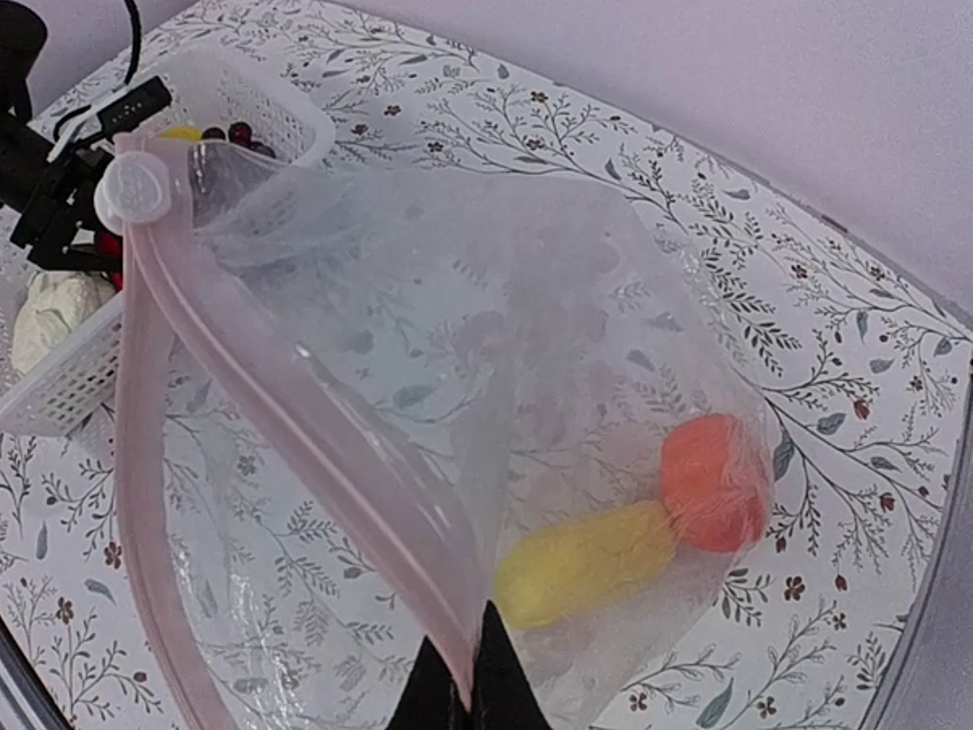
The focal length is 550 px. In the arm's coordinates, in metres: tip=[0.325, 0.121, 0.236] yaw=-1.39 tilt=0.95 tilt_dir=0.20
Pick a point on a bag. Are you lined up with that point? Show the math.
Bag: pixel (424, 325)
Going straight down, the gripper lands at: (476, 621)
Error right in the image ~ -0.030 m
Error up in the image ~ 0.196 m
Image right, in the arm's axes = (cos(yaw), sin(yaw)) = (cos(-1.39), sin(-1.39)) = (0.180, -0.984)
Image up, in the arm's axes = (-sin(yaw), cos(yaw)) = (0.984, 0.180)
Move = error right * image right + error up * image up = -0.030 * (0.180, -0.984) + 0.196 * (0.984, 0.180) = (0.187, 0.065) m
Target = tip + move = (0.325, 0.121) + (0.187, 0.065) = (0.512, 0.186) m
Distance to move = sqrt(0.187**2 + 0.065**2) = 0.198 m
Lined up (within 0.02 m)? 0.198 >= 0.02, so no
